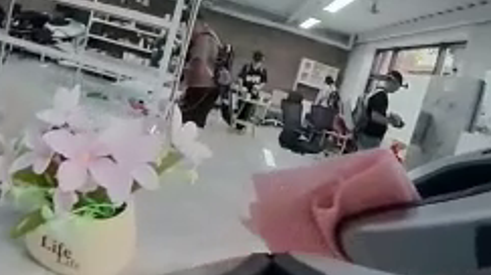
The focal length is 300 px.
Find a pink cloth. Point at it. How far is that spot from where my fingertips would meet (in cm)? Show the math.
Where the fingertips would meet: at (282, 245), depth: about 11.0 cm
Pink cloth: at (298, 211), depth: about 14.1 cm
Forward = object depth - fingertip depth = 14.1 - 11.0 = 3.1 cm
Right of the fingertips: about 0.9 cm
Down from the fingertips: about -0.3 cm
Total distance = sqrt(forward^2 + right^2 + down^2) = sqrt(3.1^2 + 0.9^2 + (-0.3)^2) = 3.2 cm
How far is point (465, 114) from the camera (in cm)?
286.6
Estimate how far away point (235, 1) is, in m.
5.469
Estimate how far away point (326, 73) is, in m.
4.839
